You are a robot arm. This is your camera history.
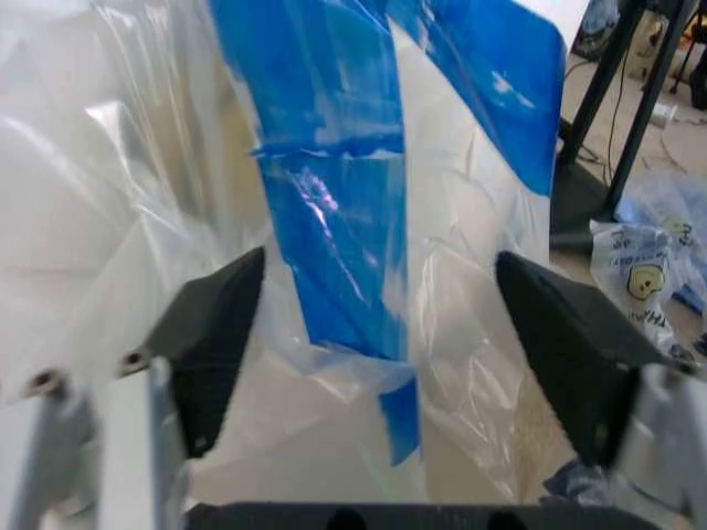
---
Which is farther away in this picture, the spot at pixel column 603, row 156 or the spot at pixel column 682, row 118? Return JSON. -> {"value": "spot at pixel column 682, row 118"}
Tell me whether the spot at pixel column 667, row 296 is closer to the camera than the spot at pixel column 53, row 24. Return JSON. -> {"value": false}
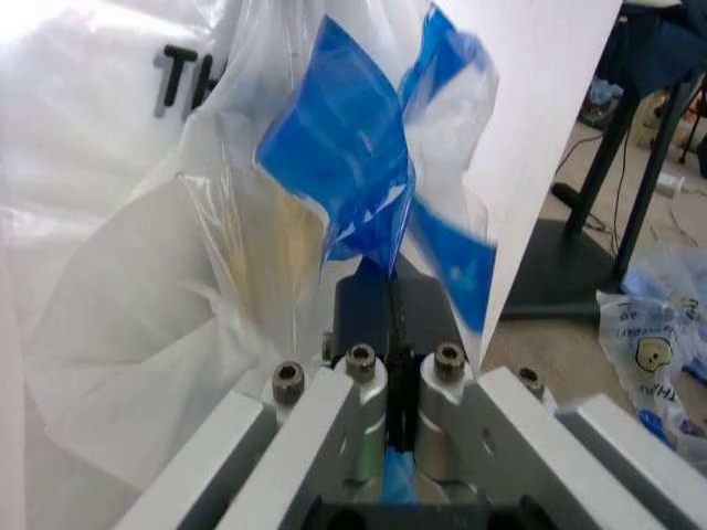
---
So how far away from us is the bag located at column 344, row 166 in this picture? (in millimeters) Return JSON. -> {"value_mm": 139}
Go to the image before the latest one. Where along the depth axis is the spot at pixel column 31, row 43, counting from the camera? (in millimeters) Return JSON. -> {"value_mm": 178}
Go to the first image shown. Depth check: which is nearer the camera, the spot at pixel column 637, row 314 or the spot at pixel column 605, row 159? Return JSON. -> {"value": "spot at pixel column 637, row 314"}
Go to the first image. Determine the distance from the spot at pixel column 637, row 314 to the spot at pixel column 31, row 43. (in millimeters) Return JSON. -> {"value_mm": 1180}
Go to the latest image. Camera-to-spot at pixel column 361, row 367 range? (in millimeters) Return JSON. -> {"value_mm": 91}
